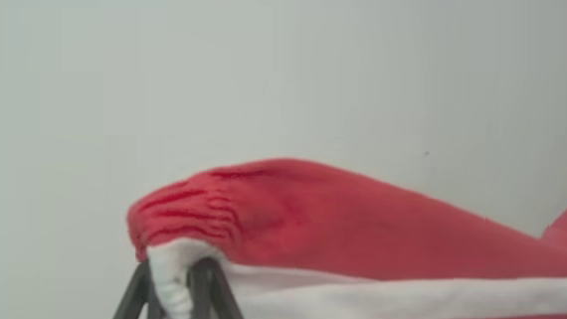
Need depth of the point at (460, 80) from the camera. I need it in cm. Answer in JSON. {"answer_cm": 71.3}
What is the direct line distance between the point at (71, 3) and the point at (126, 78) in cm? Answer in JSON. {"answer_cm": 7.1}
How far is the point at (536, 71) from the point at (101, 197) in cm? Answer in JSON. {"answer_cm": 68.5}
Please determine how far apart the point at (432, 42) and the point at (551, 28) are. I need it in cm. Answer in JSON. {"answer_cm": 26.9}
distance camera the point at (551, 28)
I need it in cm. Answer in JSON. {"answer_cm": 83.6}
Camera-to-point at (536, 71) range in cm? Answer in JSON. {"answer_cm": 83.1}
Camera-to-point at (71, 3) range in cm? Answer in JSON. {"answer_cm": 38.4}
